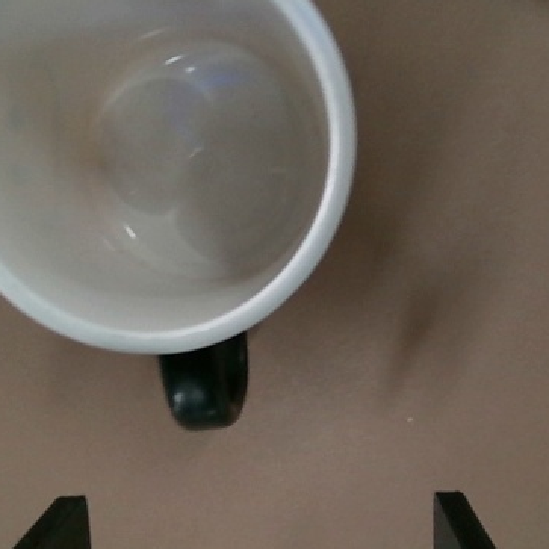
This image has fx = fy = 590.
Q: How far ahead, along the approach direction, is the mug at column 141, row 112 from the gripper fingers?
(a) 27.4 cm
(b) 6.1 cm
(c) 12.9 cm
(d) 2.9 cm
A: (b)
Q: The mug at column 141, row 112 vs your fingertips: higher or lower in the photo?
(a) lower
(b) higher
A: (b)
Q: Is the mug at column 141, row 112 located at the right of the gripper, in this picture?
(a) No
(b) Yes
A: (a)
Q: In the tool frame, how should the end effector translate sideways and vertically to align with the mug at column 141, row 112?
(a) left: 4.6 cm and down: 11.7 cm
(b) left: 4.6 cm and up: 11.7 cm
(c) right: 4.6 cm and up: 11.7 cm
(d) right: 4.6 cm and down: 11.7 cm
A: (b)
